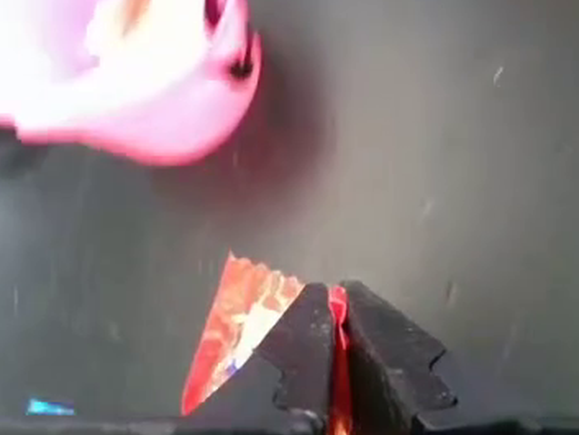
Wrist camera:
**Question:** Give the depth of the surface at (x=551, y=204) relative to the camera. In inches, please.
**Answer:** approx. 9.9 inches

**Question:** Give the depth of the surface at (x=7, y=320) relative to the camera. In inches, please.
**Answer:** approx. 12.8 inches

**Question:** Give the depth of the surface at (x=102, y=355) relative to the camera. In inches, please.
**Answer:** approx. 11.8 inches

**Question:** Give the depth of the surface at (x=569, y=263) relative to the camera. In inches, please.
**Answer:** approx. 9.6 inches

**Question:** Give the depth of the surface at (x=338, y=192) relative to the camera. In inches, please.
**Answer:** approx. 11.1 inches

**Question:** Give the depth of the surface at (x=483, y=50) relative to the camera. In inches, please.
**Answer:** approx. 10.8 inches

